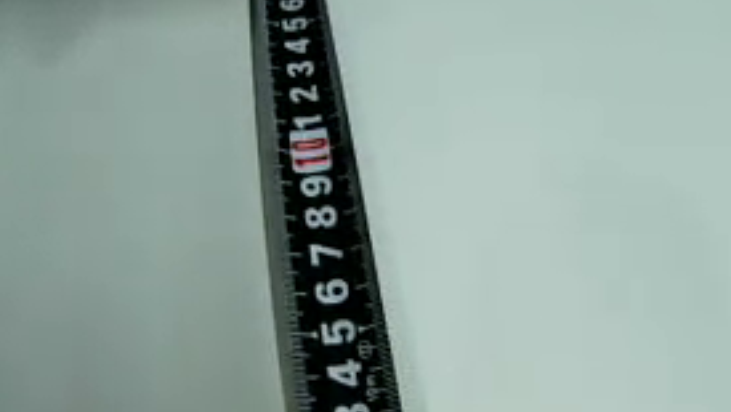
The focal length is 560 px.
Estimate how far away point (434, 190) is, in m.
0.159
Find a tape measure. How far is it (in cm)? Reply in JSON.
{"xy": [344, 392], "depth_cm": 11.7}
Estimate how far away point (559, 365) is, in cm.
14.0
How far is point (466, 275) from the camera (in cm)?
14.9
